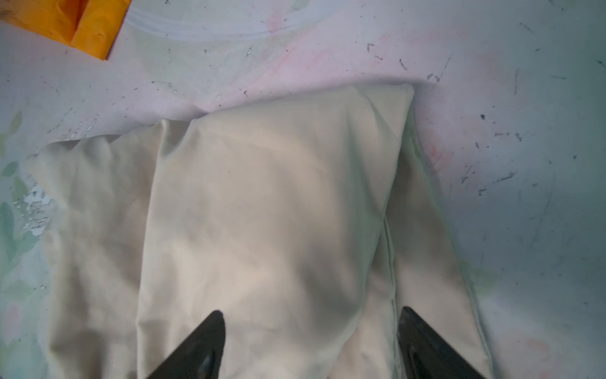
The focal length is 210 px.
<question>Does the beige shorts at (262,213) lie left or right of the jaws? Format: JSON</question>
<answer>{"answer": "left"}</answer>
<question>Would the gripper still be short of the beige shorts at (262,213) after advancing 8 cm in the direction it points? Format: JSON</question>
<answer>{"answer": false}</answer>
<question>Which way, up or down in its own camera frame, should the end effector shift to point directly at the beige shorts at (262,213)? Format: JSON</question>
<answer>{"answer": "up"}</answer>
